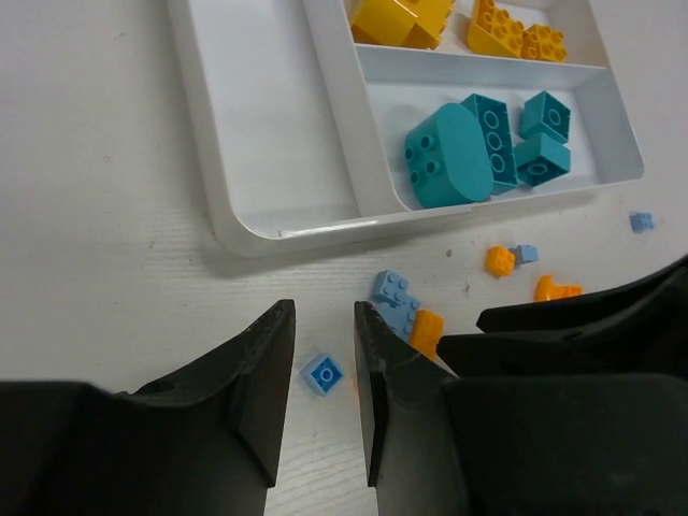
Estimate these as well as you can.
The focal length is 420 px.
Operator: Starting at the teal lego @ column 447, row 160 in the picture, which horizontal direction leads toward the tiny blue lego @ column 320, row 373, left or right?
Robot: Left.
Operator: To push the tiny blue lego @ column 320, row 373 away from the teal lego @ column 447, row 160, should I put my hand on the right or left side of the tiny blue lego @ column 320, row 373, as seen from the camera?
Robot: Right.
